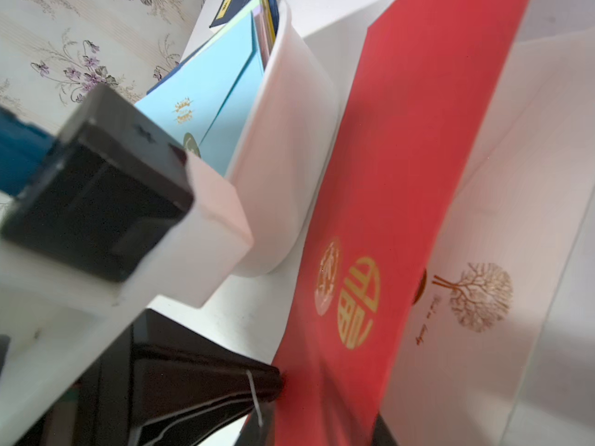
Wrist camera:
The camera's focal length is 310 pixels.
what sideways move puts the gripper in line with the storage box located at 286,168, in cm? Digits only. Positive means left. 1.3
What up/down adjustment of the end effector, in its own frame, centers it on the storage box located at 286,168, in cm? Digits only. Positive means down. -4.5
Tell me whether the jaws would still fall short of the storage box located at 286,168 once pushed 20 centimetres along their axis. No.
